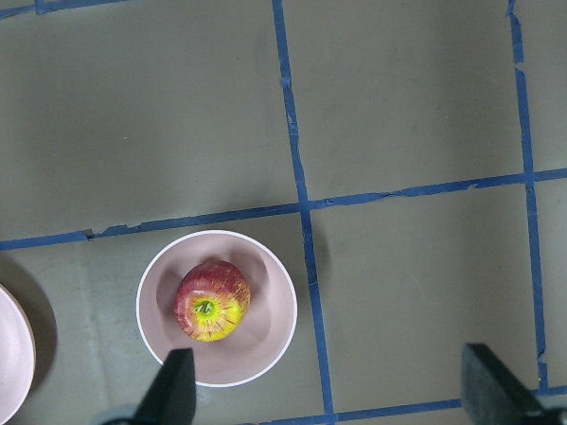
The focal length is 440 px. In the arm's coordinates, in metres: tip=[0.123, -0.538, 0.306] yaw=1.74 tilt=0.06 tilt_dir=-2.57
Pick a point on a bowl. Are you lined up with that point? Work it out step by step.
Bowl: at (228, 363)
Spot straight below the gripper: (312, 242)
Error right in the picture: about -0.087 m
Error up in the picture: about -0.118 m
Picture right, in the arm's axes = (cos(yaw), sin(yaw)) = (cos(1.74), sin(1.74)) = (-0.168, 0.986)
Picture up, in the arm's axes = (-sin(yaw), cos(yaw)) = (-0.986, -0.168)
Move = error right * picture right + error up * picture up = -0.087 * (-0.168, 0.986) + (-0.118) * (-0.986, -0.168) = (0.131, -0.066) m
Goal = tip + move = (0.123, -0.538) + (0.131, -0.066) = (0.254, -0.604) m
Distance to move = sqrt(0.131^2 + (-0.066)^2) = 0.147 m
Lined up (within 0.02 m)? 0.147 >= 0.02, so no
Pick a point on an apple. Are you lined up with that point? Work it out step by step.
Apple: at (213, 292)
Spot straight below the gripper: (312, 242)
Error right in the picture: about -0.093 m
Error up in the picture: about -0.037 m
Picture right, in the arm's axes = (cos(yaw), sin(yaw)) = (cos(1.74), sin(1.74)) = (-0.168, 0.986)
Picture up, in the arm's axes = (-sin(yaw), cos(yaw)) = (-0.986, -0.168)
Move = error right * picture right + error up * picture up = -0.093 * (-0.168, 0.986) + (-0.037) * (-0.986, -0.168) = (0.052, -0.085) m
Goal = tip + move = (0.123, -0.538) + (0.052, -0.085) = (0.175, -0.623) m
Distance to move = sqrt(0.052^2 + (-0.085)^2) = 0.100 m
Lined up (within 0.02 m)? 0.100 >= 0.02, so no
